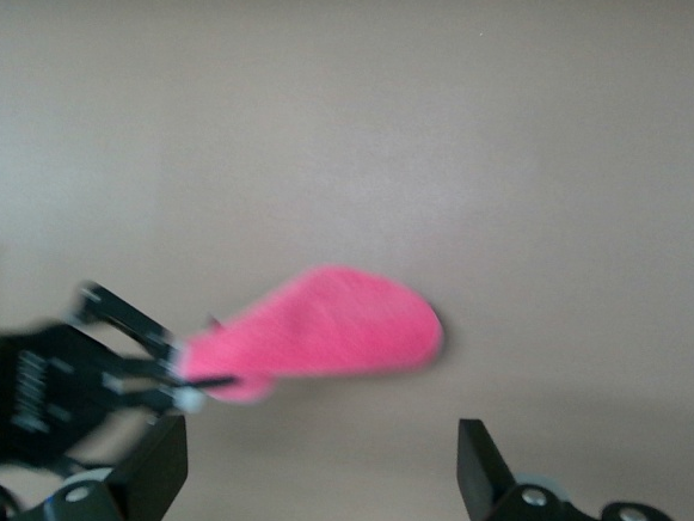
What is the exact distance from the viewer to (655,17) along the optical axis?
0.45 meters

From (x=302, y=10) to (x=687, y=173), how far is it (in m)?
0.45

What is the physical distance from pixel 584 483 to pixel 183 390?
0.40 meters

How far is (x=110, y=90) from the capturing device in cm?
62.0

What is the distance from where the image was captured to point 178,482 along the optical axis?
144mm

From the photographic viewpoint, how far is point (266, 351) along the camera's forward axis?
15.58 inches

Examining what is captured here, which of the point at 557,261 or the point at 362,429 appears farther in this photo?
the point at 362,429

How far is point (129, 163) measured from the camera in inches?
24.04

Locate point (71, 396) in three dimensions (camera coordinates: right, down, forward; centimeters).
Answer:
(-18.5, 9.1, 31.2)

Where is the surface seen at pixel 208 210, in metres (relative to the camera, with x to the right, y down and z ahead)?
(-0.172, -0.062, 0.579)

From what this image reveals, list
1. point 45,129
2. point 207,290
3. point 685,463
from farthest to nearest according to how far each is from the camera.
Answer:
1. point 45,129
2. point 207,290
3. point 685,463

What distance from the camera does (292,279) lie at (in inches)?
21.55

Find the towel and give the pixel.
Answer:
(325, 330)

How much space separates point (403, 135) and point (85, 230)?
17.39 inches

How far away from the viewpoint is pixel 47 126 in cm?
64.8

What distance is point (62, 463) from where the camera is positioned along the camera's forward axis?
1.005 ft

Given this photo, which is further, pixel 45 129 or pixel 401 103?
pixel 45 129

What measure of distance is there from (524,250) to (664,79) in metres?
0.21
